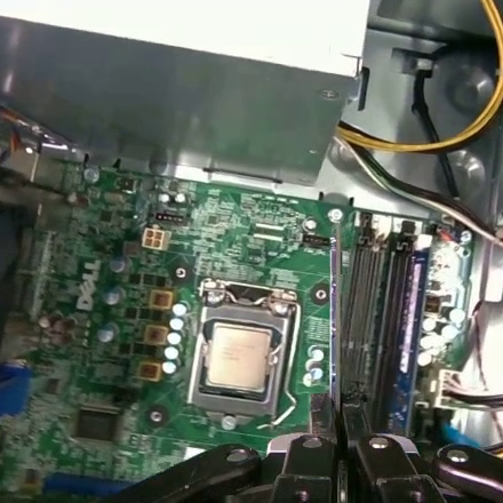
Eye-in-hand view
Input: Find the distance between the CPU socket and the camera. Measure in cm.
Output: About 23.6 centimeters.
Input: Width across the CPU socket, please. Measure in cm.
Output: About 5.1 centimeters.
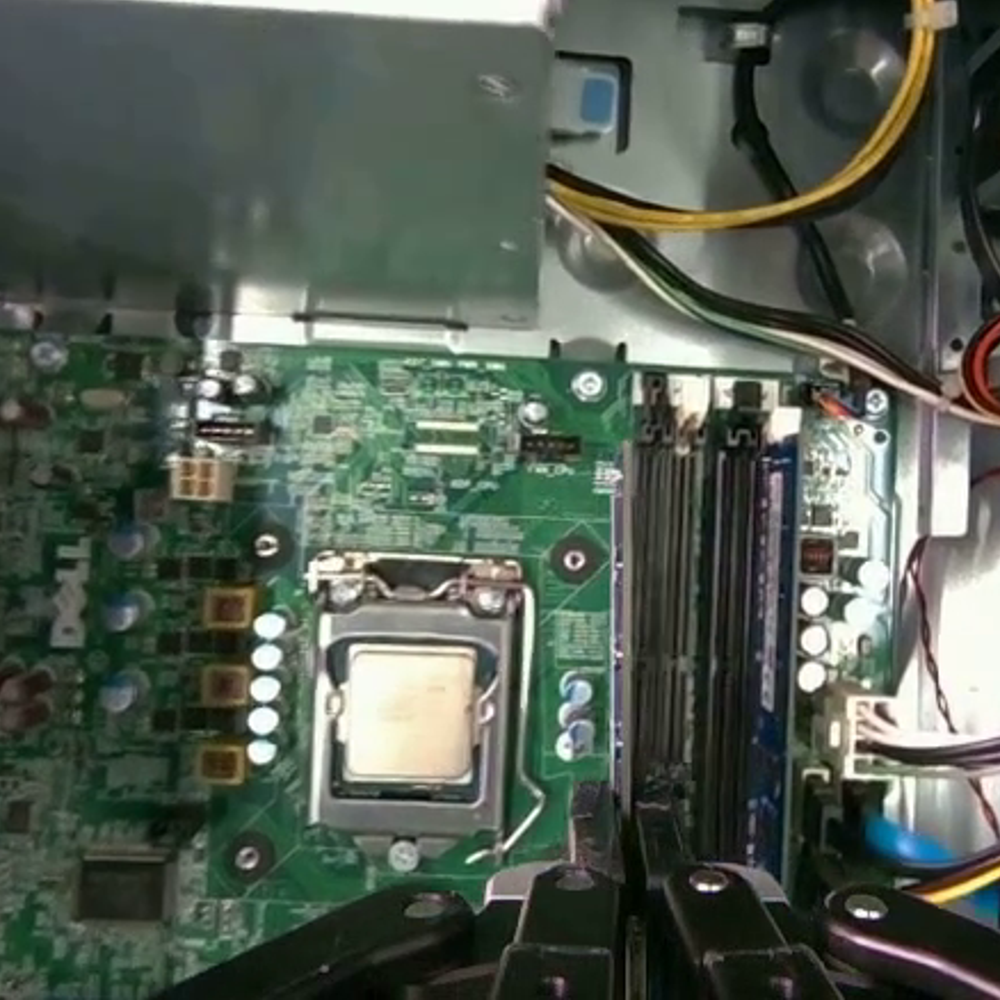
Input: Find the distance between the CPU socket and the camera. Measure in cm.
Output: About 21.6 centimeters.
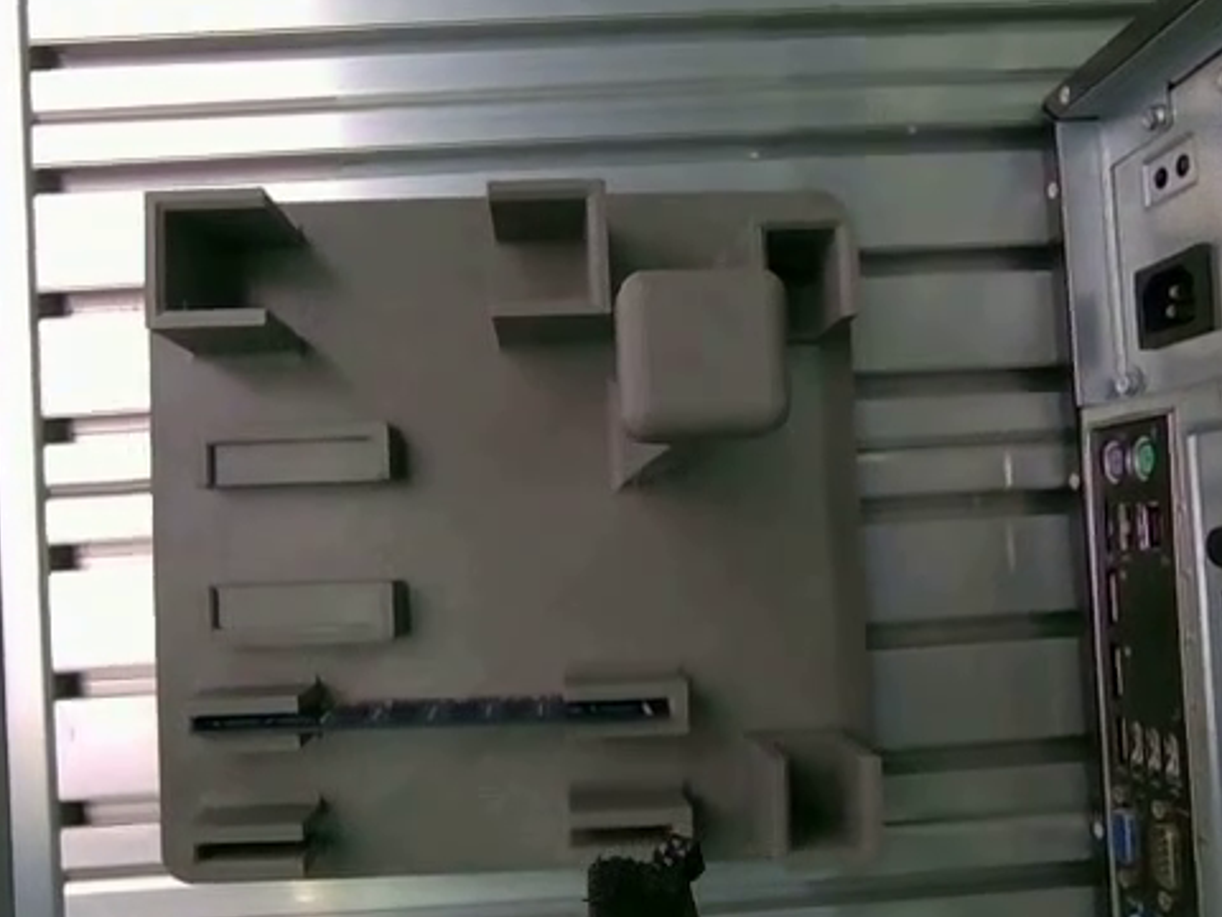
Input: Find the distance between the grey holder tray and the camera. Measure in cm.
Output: About 30.8 centimeters.
